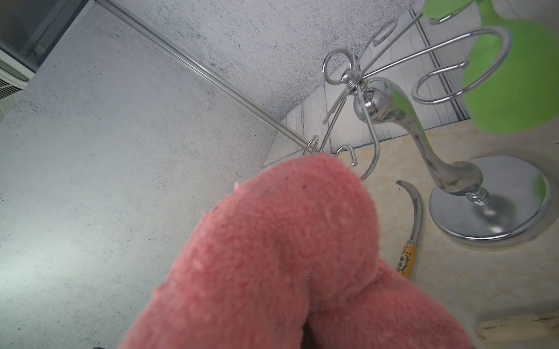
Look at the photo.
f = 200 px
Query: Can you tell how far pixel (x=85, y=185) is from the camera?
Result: 0.594 meters.
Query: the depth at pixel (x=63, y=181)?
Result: 0.575 meters.
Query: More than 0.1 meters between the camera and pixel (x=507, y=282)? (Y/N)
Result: Y.
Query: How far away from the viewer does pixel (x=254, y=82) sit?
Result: 0.658 meters.
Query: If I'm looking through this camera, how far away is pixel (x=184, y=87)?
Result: 0.690 meters.
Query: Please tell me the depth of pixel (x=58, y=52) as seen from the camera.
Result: 0.569 meters.
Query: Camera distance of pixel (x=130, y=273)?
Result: 0.639 meters.
